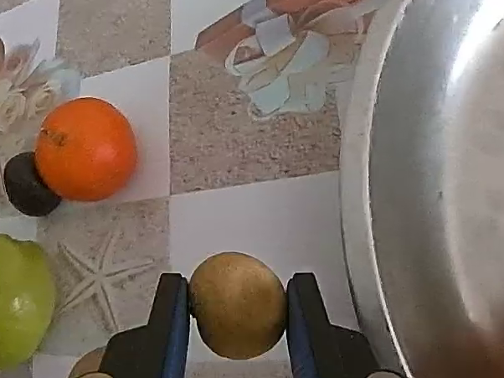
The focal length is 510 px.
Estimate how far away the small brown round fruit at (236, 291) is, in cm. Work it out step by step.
Actual span ≈ 2.5 cm
Endpoints: (232, 252), (245, 359)
Span in the image = sqrt((245 - 232)^2 + (359 - 252)^2) = 108 px
Depth = focal length * actual span / span in the image = 510 * 2.5 / 108 = 11.8 cm
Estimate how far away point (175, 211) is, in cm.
18.9
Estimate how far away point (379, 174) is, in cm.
13.6
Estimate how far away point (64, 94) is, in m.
0.23
